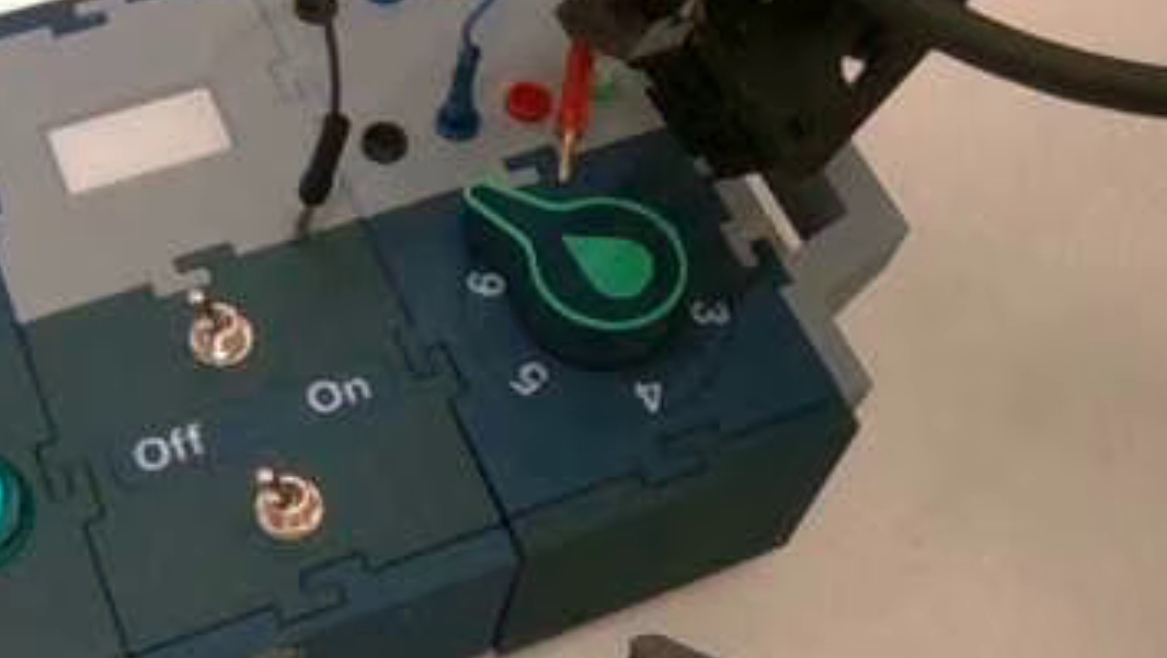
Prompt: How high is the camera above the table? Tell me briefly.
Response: It's 16.5 in up.

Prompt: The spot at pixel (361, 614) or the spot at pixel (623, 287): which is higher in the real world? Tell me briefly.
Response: The spot at pixel (623, 287) is higher.

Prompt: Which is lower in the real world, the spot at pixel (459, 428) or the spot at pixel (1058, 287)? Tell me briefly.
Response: The spot at pixel (1058, 287) is lower.

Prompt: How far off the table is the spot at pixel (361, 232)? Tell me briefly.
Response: It's 3.4 in up.

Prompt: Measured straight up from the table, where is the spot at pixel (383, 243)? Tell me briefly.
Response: Its height is 3.4 in.

